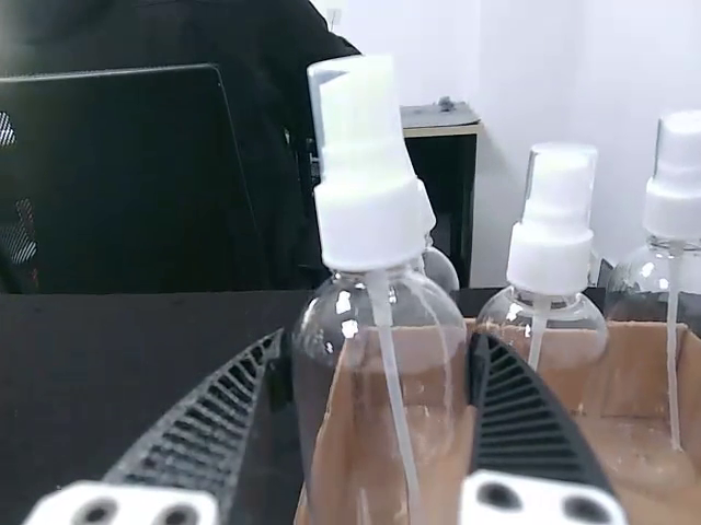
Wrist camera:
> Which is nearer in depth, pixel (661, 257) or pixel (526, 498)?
pixel (526, 498)
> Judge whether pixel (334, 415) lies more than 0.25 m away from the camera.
nope
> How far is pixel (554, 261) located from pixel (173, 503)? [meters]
0.121
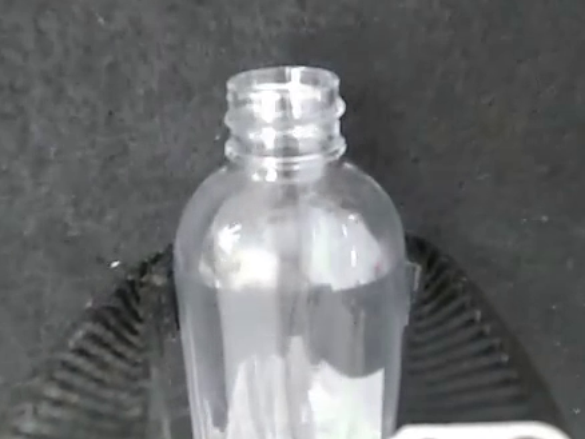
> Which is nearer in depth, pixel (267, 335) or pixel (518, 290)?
pixel (267, 335)
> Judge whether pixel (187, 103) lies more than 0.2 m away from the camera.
nope
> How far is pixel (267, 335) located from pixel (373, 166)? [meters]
0.040
